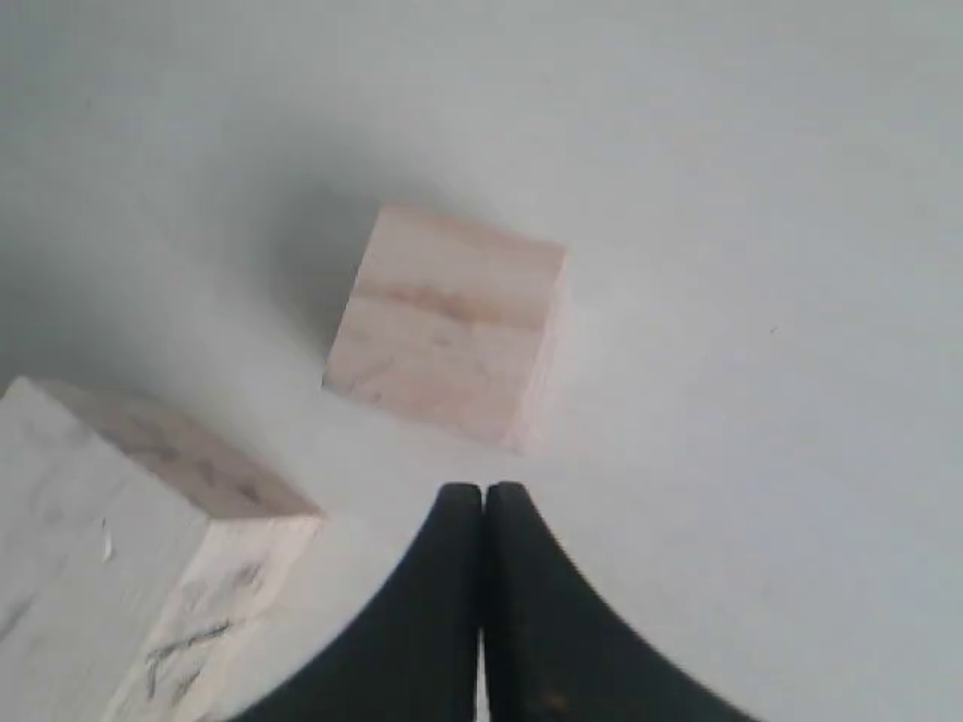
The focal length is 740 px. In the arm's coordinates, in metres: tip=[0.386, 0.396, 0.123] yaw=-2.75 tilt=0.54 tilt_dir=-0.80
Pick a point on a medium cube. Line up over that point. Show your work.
Medium cube: at (447, 325)
Where the gripper would land: (557, 479)
Error right in the image ≈ -0.027 m
Error up in the image ≈ 0.046 m
Image right, in the arm's axes = (cos(yaw), sin(yaw)) = (cos(-2.75), sin(-2.75)) = (-0.924, -0.382)
Image up, in the arm's axes = (-sin(yaw), cos(yaw)) = (0.382, -0.924)
Move = error right × image right + error up × image up = -0.027 × (-0.924, -0.382) + 0.046 × (0.382, -0.924) = (0.043, -0.032) m
New position = tip + move = (0.386, 0.396) + (0.043, -0.032) = (0.429, 0.364) m
Length of the move = √(0.043² + (-0.032)²) = 0.054 m
Lined up already (within 0.02 m)? 0.054 ≥ 0.02, so no
